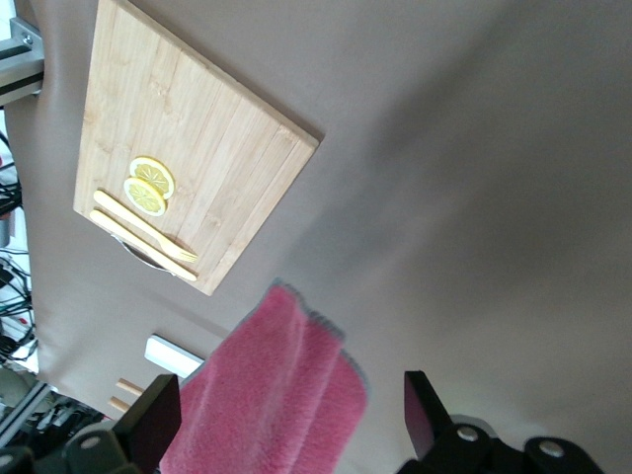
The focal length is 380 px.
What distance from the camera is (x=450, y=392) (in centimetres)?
55.6

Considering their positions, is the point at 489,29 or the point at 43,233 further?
the point at 43,233

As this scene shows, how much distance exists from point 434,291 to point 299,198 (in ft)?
0.627

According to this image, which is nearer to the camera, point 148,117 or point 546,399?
point 148,117

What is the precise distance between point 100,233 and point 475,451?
0.599 metres

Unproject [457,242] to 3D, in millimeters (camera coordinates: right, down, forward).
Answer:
(145, 4, 398)

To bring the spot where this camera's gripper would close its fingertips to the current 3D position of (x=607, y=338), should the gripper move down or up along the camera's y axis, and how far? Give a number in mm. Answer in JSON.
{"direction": "down", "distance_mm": 50}

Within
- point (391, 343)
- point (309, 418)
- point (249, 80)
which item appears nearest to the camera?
point (309, 418)

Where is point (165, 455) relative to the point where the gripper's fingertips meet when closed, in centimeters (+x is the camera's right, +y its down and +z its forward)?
(-6.1, 4.3, 1.5)

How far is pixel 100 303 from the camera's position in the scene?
0.709 m

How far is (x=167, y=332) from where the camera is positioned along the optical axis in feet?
2.298

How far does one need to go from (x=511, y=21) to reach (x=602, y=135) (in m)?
0.117

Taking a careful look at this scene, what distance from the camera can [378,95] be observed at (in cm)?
32.8

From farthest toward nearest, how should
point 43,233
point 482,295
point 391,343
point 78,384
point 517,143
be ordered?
point 78,384
point 43,233
point 391,343
point 482,295
point 517,143

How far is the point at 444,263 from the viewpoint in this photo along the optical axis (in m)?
0.420

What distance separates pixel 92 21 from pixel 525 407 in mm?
688

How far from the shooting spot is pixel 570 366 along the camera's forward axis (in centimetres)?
46.2

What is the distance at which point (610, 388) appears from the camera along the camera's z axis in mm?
463

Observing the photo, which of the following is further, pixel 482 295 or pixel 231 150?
pixel 482 295

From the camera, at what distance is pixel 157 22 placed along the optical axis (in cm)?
34.1

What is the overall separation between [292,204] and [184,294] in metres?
0.284

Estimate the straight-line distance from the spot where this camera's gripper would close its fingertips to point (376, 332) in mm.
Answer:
374

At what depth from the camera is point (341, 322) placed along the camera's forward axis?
1.740 ft

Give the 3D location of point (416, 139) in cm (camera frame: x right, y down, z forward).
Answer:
(8.8, -8.9, 34.3)

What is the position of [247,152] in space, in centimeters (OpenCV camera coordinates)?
(-7.2, -8.7, 38.7)

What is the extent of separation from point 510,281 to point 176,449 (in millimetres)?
362

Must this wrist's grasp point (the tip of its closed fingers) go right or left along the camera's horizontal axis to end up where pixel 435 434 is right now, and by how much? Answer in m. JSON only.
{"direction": "right", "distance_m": 0.045}
